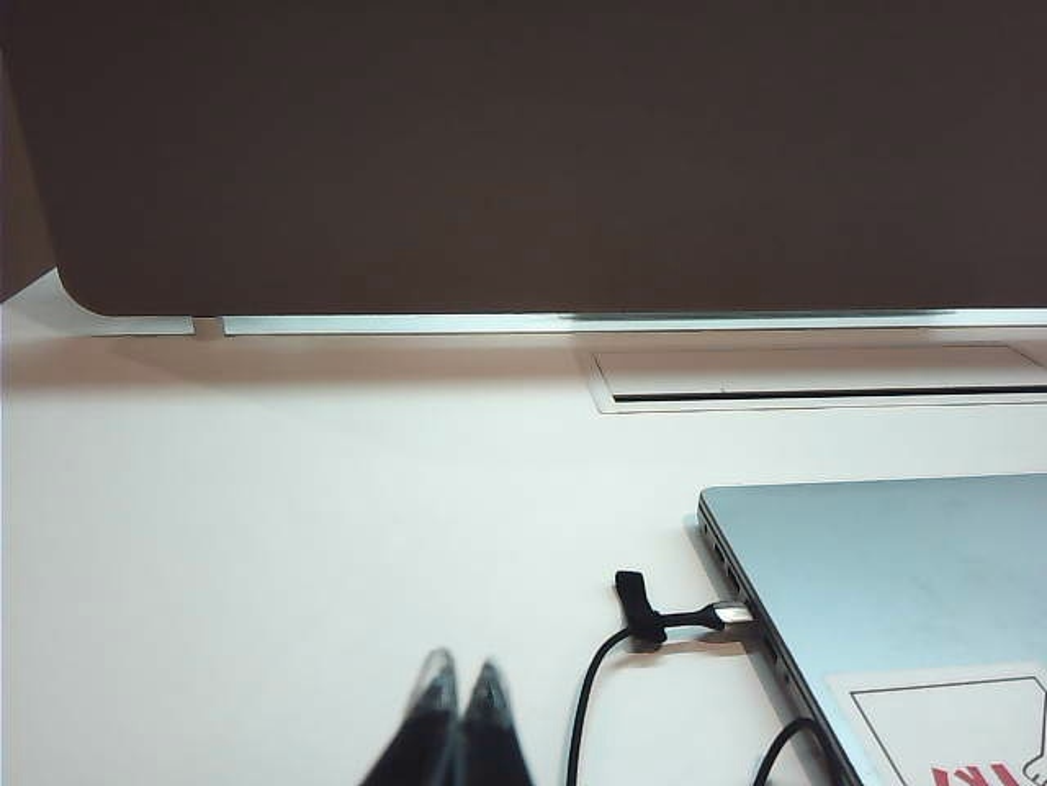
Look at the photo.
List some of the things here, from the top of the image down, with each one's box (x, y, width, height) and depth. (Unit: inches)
1. dark brown panel: [10, 0, 1037, 314], 21.5 in
2. dark brown panel: [0, 61, 54, 240], 28.3 in
3. silver laptop: [699, 475, 348, 311], 13.5 in

